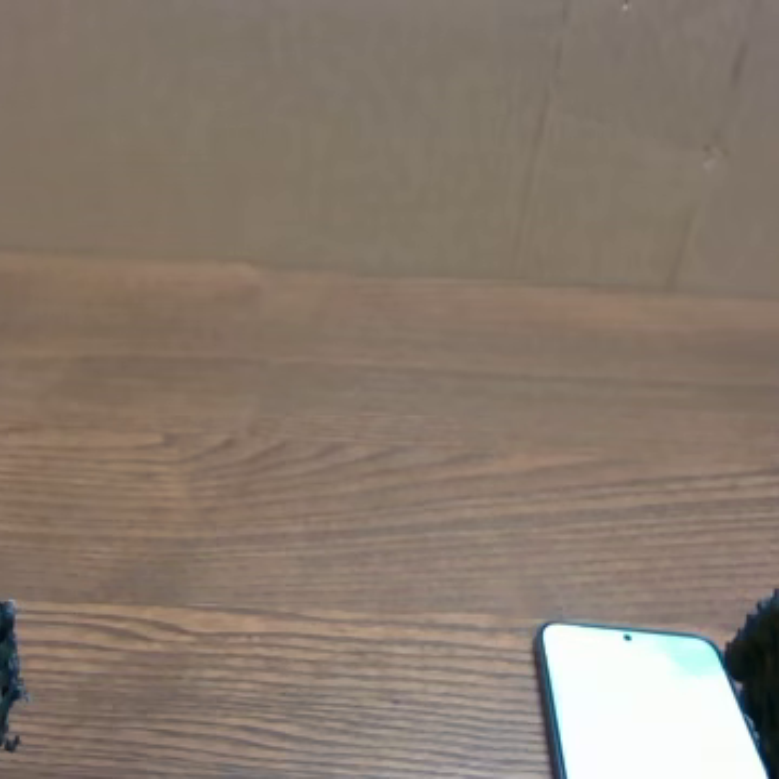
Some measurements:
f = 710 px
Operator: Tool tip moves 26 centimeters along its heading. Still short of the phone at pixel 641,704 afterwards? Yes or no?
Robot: no
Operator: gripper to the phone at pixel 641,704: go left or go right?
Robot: right
